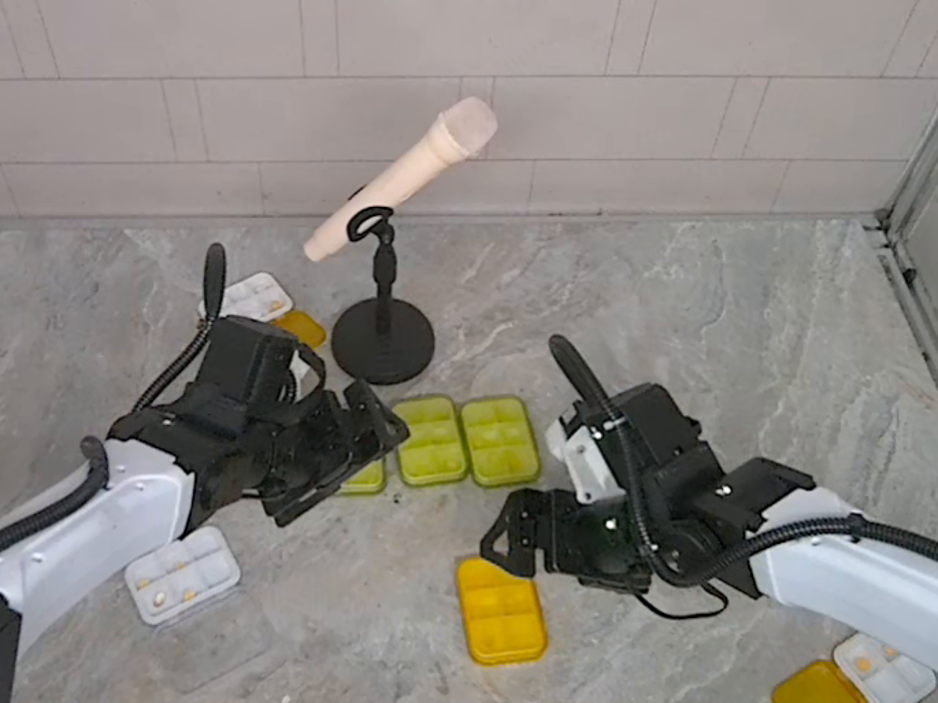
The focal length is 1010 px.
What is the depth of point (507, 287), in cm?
117.2
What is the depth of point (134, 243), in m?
1.21
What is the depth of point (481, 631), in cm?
89.7
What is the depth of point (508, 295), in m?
1.16
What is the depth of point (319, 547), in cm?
95.6
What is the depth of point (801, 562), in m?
0.58
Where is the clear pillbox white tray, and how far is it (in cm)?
(196, 600), 90.2 cm
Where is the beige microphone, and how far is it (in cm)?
(395, 181), 91.9 cm
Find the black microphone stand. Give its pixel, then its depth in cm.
(386, 339), 110.2 cm
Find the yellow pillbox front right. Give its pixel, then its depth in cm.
(819, 702), 86.0 cm
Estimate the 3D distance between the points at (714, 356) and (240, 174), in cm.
58.6
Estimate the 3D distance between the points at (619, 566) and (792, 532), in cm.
19.7
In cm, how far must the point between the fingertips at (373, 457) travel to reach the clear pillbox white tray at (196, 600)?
20.6
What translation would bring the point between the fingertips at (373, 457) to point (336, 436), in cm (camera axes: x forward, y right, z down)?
-9.8, -2.8, -3.1
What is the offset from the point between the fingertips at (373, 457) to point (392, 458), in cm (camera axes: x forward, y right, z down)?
12.1, 1.8, 2.0
